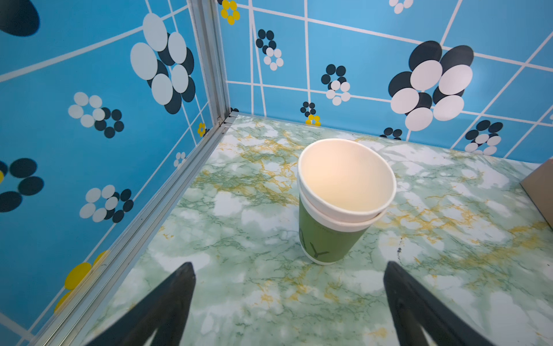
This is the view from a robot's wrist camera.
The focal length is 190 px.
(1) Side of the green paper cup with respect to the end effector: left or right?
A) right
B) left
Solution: A
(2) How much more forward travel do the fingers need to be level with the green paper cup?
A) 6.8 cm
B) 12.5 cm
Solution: B
